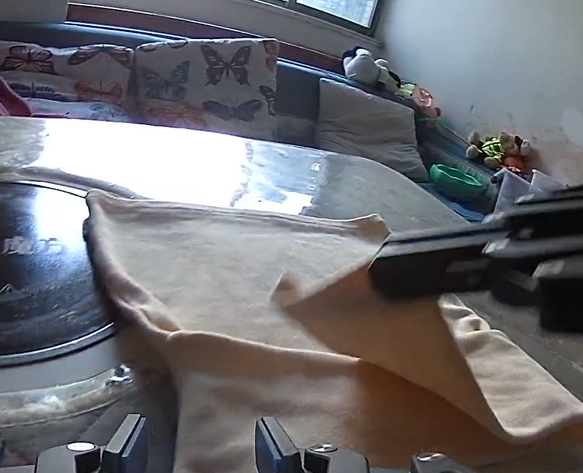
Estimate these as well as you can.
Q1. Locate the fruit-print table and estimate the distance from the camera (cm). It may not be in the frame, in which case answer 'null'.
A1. null

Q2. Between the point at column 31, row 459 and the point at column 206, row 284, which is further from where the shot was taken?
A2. point at column 206, row 284

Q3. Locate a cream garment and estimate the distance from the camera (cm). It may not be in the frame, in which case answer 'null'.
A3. column 252, row 306, 29.5 cm

